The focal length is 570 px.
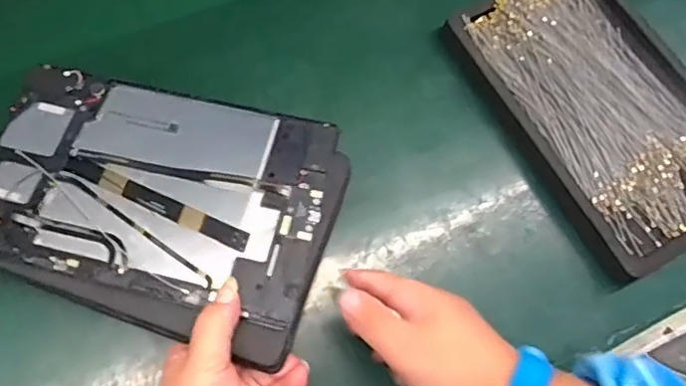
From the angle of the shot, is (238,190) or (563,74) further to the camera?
(563,74)

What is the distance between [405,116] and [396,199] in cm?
6.8

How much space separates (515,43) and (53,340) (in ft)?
1.395

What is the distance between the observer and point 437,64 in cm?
47.1

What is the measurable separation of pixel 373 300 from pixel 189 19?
1.015ft

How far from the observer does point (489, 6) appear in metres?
0.490

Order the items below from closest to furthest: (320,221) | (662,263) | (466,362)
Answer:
(466,362) < (320,221) < (662,263)

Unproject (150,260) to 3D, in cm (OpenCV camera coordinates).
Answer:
(-12.4, 4.3, 35.6)

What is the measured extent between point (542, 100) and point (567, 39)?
6.0 centimetres

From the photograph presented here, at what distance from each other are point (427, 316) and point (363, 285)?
0.043m

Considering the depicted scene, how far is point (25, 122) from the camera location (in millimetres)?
397

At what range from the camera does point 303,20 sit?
0.498m

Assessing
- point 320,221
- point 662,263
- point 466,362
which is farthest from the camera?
point 662,263

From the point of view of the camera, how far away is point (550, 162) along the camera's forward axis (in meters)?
0.449

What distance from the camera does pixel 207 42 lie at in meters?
0.482

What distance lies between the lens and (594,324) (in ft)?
1.403

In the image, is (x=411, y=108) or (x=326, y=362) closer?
(x=326, y=362)

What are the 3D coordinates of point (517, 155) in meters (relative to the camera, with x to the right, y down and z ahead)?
(0.137, -0.030, 0.461)

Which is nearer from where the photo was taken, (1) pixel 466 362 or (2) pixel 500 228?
(1) pixel 466 362

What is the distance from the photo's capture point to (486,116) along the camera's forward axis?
465mm

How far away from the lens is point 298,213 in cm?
37.5

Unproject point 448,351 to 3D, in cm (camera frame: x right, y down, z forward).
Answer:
(5.9, 9.0, 33.6)

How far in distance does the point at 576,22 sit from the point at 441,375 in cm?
32.2
